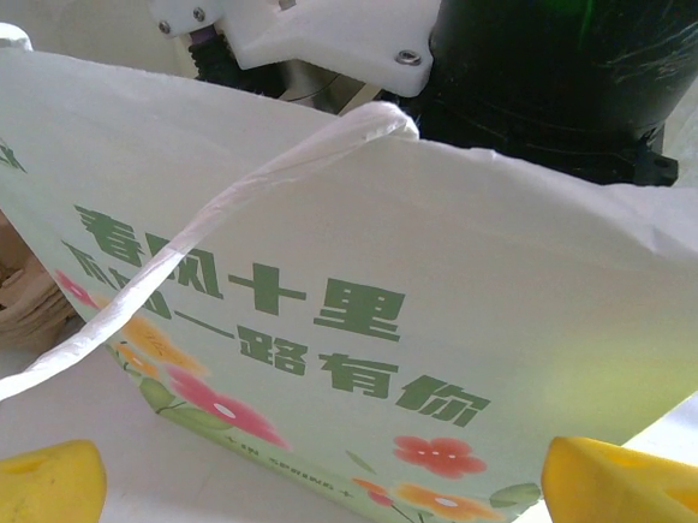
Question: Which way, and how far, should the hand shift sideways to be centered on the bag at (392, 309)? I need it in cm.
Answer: 1.4 centimeters to the right, approximately.

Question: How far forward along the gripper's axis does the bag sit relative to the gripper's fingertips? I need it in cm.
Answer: Close to 1.7 centimeters.

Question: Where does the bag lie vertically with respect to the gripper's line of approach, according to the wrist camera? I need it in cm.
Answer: Target offset 2.5 centimeters up.

